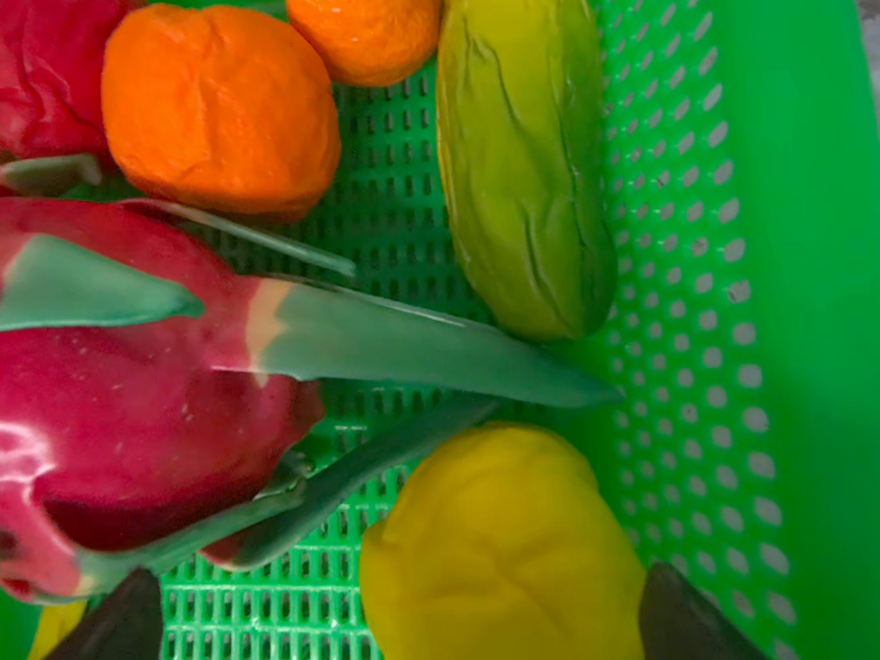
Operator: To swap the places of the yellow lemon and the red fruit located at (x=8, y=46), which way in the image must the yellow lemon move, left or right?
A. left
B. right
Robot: A. left
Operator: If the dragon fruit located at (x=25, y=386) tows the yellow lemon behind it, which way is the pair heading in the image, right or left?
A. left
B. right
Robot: A. left
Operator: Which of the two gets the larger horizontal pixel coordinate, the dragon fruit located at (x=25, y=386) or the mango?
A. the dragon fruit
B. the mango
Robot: B. the mango
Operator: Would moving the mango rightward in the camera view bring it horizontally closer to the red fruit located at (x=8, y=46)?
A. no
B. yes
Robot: A. no
